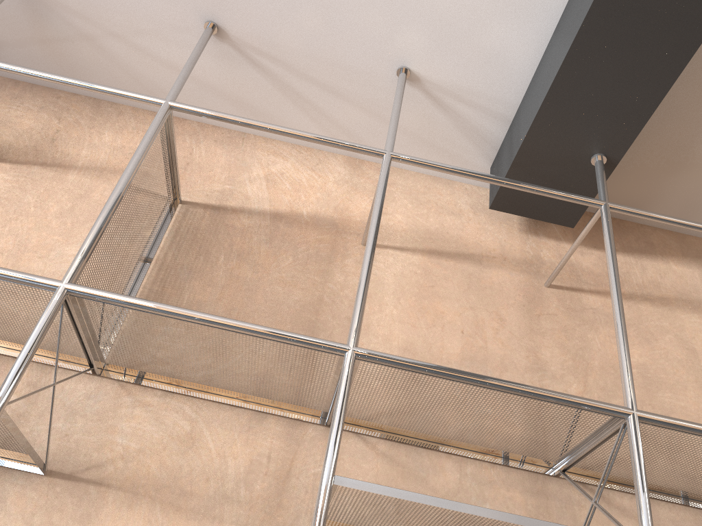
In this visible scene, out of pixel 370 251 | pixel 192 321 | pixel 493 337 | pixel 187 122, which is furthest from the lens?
pixel 187 122

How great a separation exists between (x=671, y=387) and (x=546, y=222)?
0.62 m

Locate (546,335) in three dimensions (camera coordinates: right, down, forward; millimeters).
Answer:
(553, 210, 1719)

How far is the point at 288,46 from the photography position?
1744mm

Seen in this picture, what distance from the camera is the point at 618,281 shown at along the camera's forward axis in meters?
1.38

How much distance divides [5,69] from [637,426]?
64.7 inches

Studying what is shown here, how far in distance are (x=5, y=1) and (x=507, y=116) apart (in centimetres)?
151

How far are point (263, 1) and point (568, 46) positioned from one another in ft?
2.64

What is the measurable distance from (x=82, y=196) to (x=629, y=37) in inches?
58.8

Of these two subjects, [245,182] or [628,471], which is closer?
[628,471]

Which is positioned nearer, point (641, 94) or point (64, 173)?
point (641, 94)

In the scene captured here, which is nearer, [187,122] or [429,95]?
[429,95]

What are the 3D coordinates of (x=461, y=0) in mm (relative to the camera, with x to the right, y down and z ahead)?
(283, -669, 1556)

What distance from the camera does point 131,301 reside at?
3.80ft

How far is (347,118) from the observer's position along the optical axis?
1.91m

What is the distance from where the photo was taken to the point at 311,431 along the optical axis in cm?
145

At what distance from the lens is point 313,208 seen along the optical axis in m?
1.87

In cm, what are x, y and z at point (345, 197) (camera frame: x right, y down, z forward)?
(-2, -20, 192)

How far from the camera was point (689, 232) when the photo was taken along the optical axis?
205 centimetres

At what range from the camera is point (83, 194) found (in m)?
1.77

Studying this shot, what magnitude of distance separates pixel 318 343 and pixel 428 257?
743mm

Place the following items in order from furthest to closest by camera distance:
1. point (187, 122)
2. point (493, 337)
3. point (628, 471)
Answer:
point (187, 122) > point (493, 337) > point (628, 471)

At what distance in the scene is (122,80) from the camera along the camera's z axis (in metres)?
1.94
